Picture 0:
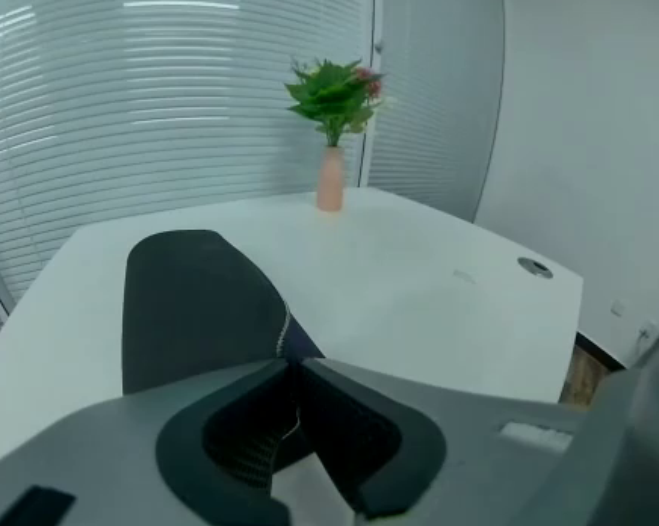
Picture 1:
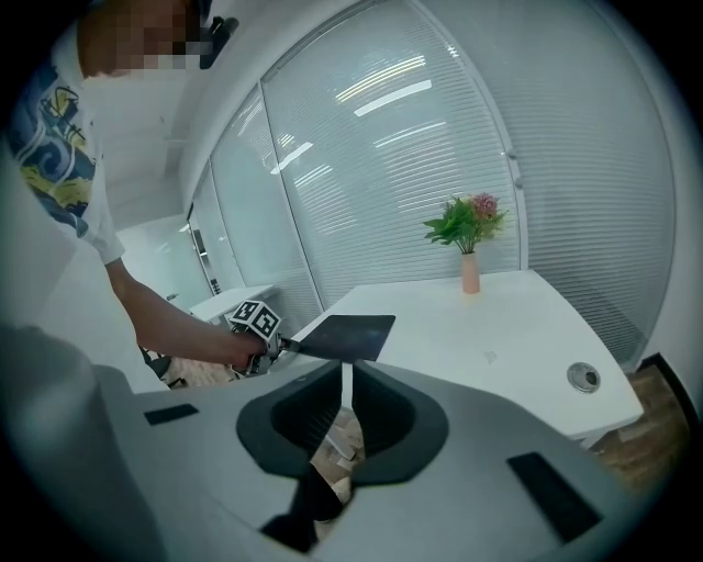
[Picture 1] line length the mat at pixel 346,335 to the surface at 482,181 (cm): 74
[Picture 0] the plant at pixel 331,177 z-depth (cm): 45
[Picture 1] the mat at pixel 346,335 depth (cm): 48
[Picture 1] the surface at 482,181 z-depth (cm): 48
